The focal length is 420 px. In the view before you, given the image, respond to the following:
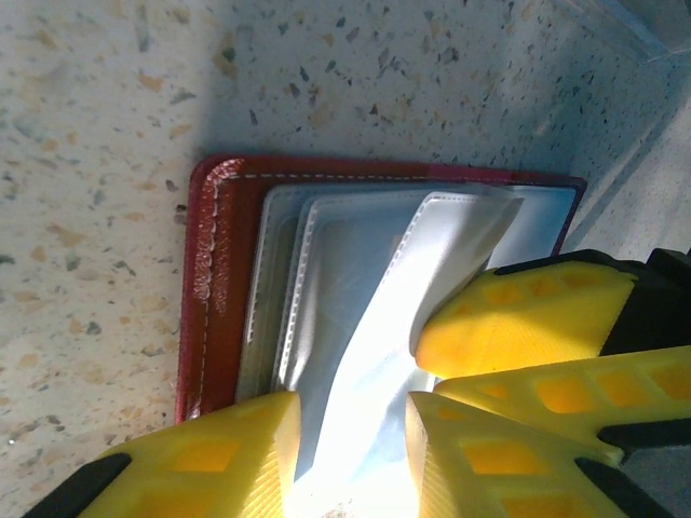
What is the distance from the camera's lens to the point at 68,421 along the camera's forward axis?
7.1 cm

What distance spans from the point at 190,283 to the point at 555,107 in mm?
125

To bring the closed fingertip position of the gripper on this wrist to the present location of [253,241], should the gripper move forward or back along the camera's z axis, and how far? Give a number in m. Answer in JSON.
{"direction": "back", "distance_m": 0.018}

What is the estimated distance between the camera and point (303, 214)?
0.08 m

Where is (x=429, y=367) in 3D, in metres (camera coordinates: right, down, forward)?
(0.026, 0.034, 0.130)

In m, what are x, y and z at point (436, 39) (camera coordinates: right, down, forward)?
(0.019, -0.046, 0.088)

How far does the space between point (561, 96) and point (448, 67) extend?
0.06 metres

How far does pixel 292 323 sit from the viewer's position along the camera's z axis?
8.7 centimetres

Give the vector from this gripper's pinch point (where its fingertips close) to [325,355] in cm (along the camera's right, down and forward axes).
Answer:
(-0.6, -1.1, 0.7)

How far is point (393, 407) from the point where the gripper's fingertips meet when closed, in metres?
0.05

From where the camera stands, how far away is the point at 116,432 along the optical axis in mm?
78

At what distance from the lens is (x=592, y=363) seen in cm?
9.7

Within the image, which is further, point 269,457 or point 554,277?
point 554,277

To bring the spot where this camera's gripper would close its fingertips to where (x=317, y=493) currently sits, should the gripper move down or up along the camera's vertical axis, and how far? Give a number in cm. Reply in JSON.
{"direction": "down", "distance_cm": 3.9}

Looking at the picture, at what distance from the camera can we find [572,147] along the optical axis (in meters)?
0.16

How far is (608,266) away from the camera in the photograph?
0.13 m

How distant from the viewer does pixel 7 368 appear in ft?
0.20

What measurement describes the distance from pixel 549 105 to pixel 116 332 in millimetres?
134

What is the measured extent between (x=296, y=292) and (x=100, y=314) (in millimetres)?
34

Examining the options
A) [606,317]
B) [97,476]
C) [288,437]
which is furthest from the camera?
[606,317]

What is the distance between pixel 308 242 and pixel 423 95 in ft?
0.14

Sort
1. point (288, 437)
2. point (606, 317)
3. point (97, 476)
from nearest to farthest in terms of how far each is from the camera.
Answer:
point (97, 476), point (288, 437), point (606, 317)

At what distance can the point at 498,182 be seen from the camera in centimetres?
12.6

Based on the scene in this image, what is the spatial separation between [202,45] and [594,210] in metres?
0.20

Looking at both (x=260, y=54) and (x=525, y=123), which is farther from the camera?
(x=525, y=123)

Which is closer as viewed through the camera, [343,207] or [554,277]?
[343,207]

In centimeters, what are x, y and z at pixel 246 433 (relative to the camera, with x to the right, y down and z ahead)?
(-1.7, 2.9, 7.0)
